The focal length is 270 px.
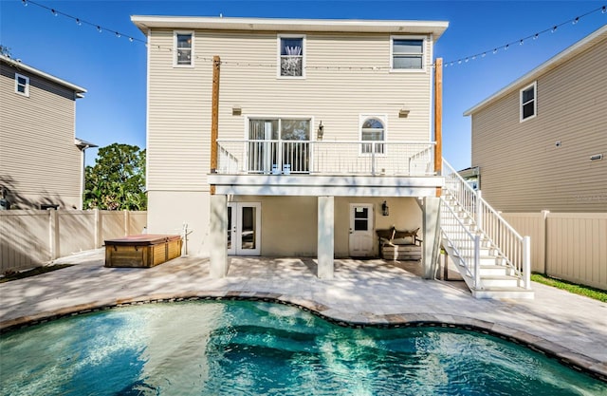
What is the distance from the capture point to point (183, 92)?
954 centimetres

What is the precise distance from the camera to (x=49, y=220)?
8.35 metres

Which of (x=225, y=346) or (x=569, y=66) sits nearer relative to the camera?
(x=225, y=346)

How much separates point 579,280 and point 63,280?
12440 millimetres

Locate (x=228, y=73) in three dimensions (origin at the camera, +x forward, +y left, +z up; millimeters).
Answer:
(9594, 2713, 4471)

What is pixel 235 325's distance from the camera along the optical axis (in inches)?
181

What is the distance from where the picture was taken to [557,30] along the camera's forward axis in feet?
24.4

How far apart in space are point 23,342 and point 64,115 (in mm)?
14734

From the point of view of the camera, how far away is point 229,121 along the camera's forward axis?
9.54 metres

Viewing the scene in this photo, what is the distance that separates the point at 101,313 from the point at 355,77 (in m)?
9.71

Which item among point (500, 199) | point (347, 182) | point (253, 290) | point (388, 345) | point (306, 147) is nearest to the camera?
point (388, 345)

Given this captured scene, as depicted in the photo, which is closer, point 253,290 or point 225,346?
point 225,346

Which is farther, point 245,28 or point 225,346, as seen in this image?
point 245,28

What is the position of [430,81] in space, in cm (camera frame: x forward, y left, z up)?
(952, -452, 417)

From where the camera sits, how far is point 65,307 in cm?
485

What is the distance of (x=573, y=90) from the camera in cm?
939

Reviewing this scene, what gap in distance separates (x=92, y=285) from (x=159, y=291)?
1807 millimetres

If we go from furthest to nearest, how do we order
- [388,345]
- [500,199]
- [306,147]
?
1. [500,199]
2. [306,147]
3. [388,345]

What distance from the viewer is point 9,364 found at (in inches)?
136

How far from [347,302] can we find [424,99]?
7.90m

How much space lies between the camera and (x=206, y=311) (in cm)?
506

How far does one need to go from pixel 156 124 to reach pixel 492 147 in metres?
15.2

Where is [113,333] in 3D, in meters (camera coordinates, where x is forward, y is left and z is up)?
(4.26, 3.04, -2.17)
